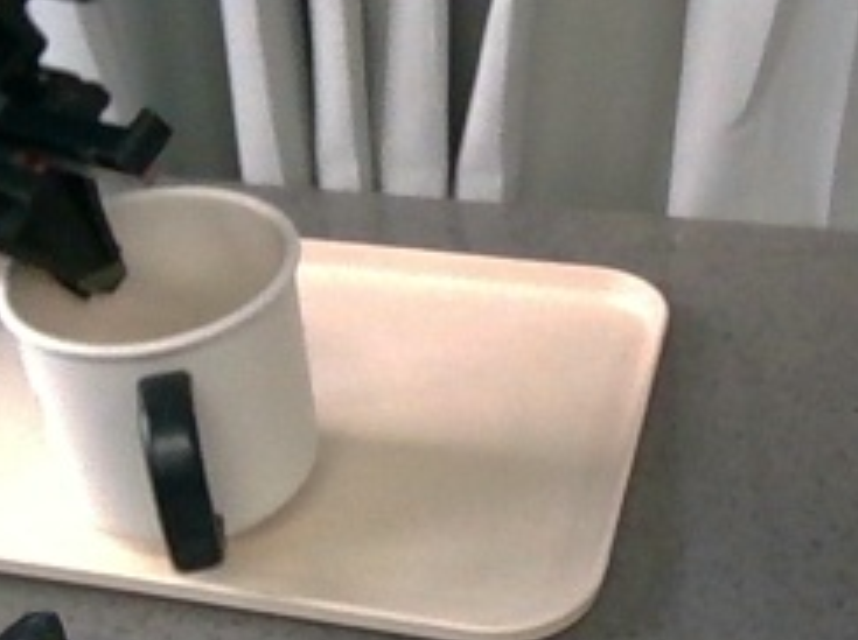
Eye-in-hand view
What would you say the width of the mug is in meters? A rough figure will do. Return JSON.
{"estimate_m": 0.09}
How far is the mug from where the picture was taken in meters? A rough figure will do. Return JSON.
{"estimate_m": 0.41}
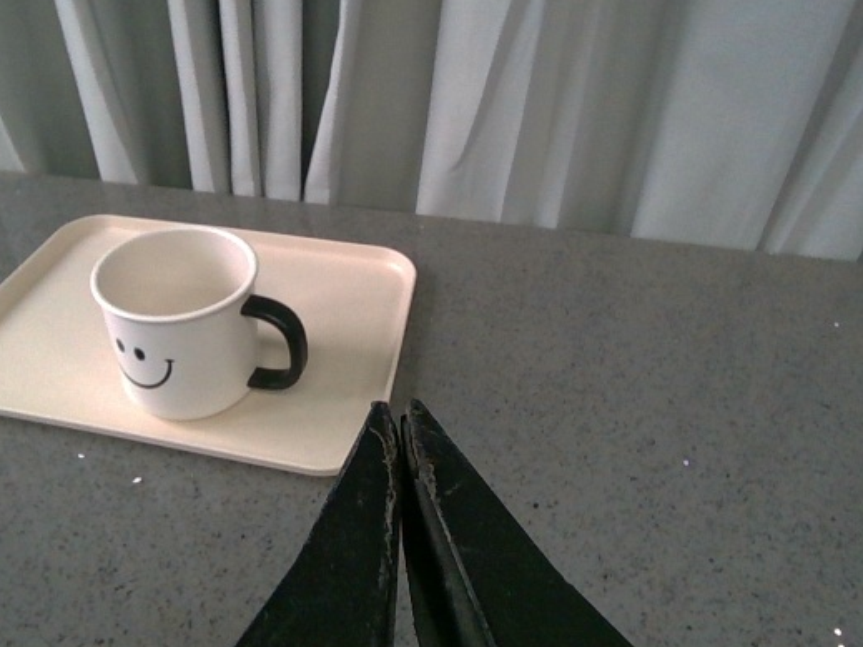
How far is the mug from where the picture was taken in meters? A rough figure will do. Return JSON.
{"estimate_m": 0.43}
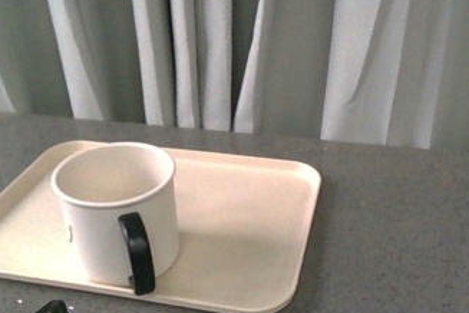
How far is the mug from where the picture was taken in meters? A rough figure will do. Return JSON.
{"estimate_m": 0.49}
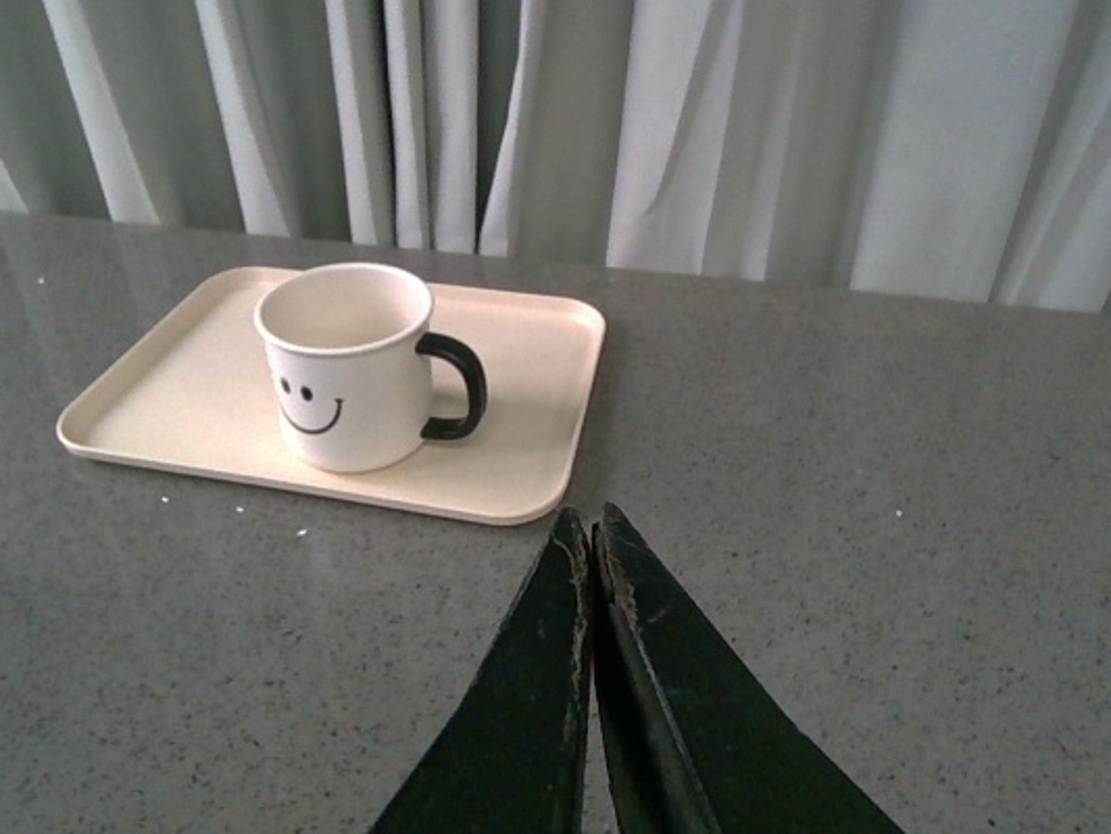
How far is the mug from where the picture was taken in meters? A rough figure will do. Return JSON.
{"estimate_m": 0.50}
